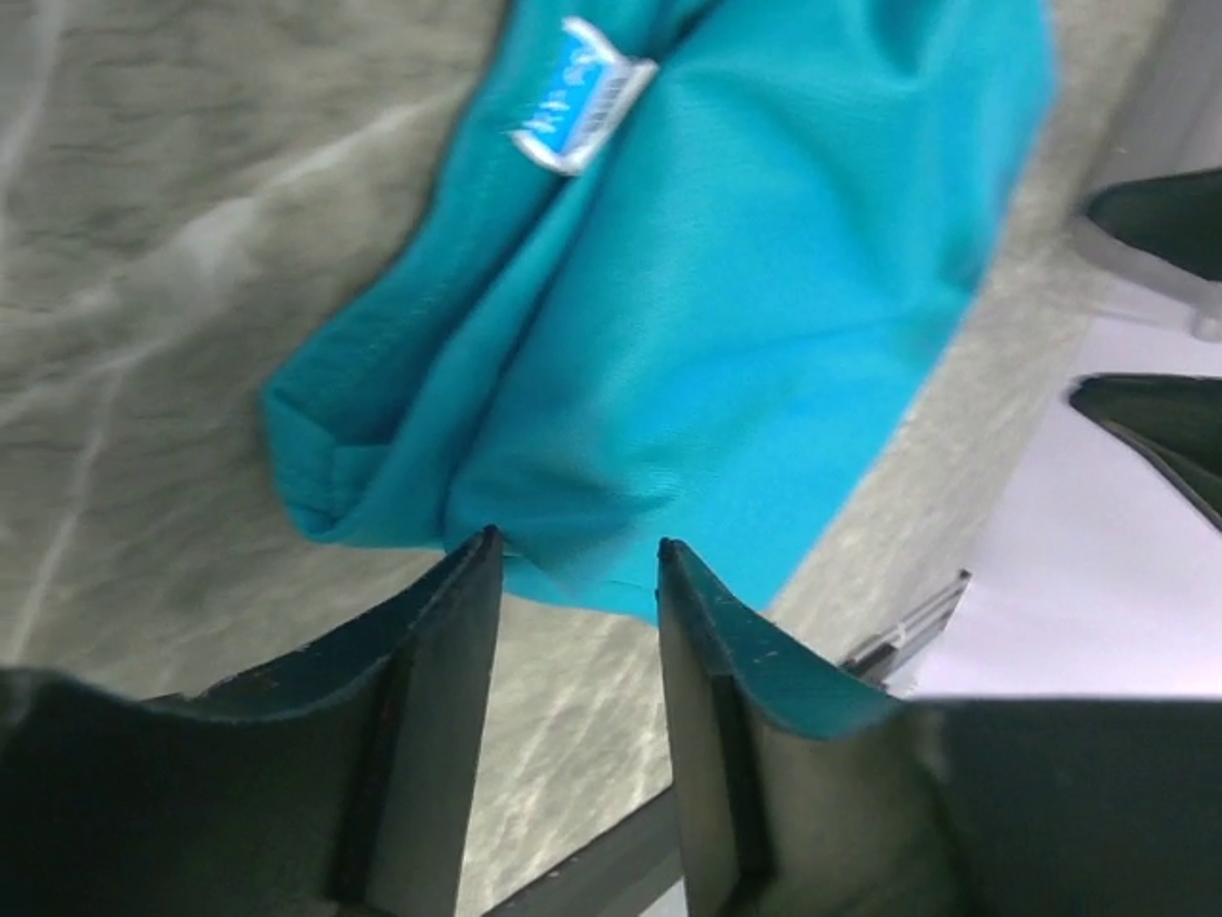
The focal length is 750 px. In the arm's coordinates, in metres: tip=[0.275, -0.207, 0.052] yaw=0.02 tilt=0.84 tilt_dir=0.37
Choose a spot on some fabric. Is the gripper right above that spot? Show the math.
Fabric: pixel (676, 342)
Spot straight below the gripper: (528, 517)
Offset right in the image ≈ 0.039 m
Offset up in the image ≈ 0.028 m
Image right, in the arm's axes = (cos(yaw), sin(yaw)) = (cos(0.02), sin(0.02)) = (1.000, 0.020)
Image up, in the arm's axes = (-sin(yaw), cos(yaw)) = (-0.020, 1.000)
Move = offset right × image right + offset up × image up = 0.039 × (1.000, 0.020) + 0.028 × (-0.020, 1.000) = (0.038, 0.029) m
Goal = tip + move = (0.275, -0.207) + (0.038, 0.029) = (0.313, -0.178) m
Length of the move = √(0.038² + 0.029²) = 0.048 m
Lined up (within 0.02 m)? 0.048 ≥ 0.02, so no
